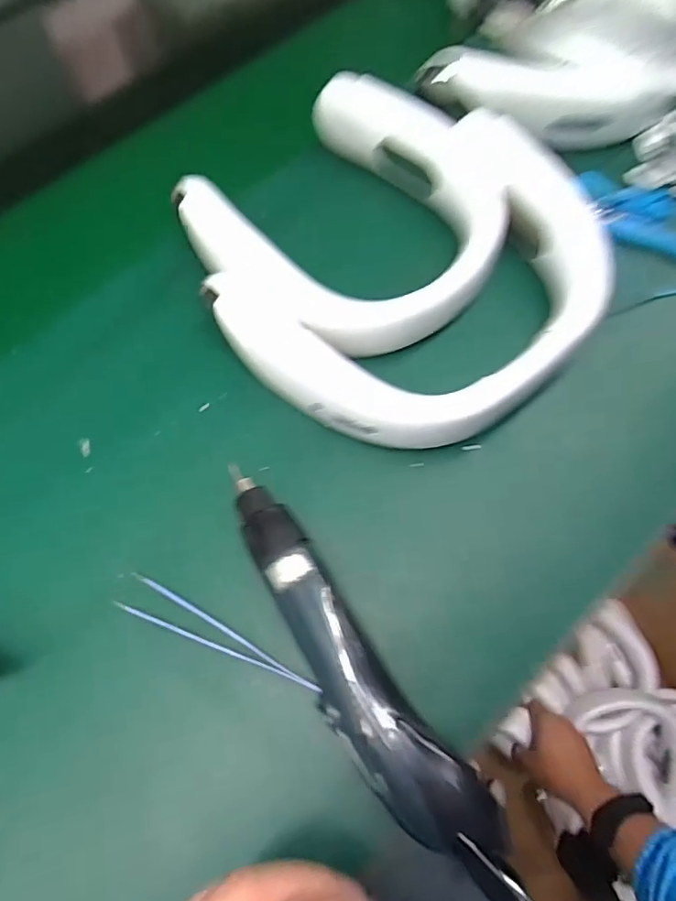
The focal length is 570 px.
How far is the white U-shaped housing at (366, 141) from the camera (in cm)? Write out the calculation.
Opposite edges: (210, 274), (445, 116)
Actual size ~ 19.7 cm
Size in pixels = sqrt((445 - 210)**2 + (274 - 116)**2) = 283 px
Depth = focal length * actual size / size in pixels = 570 * 19.7 / 283 = 39.7 cm
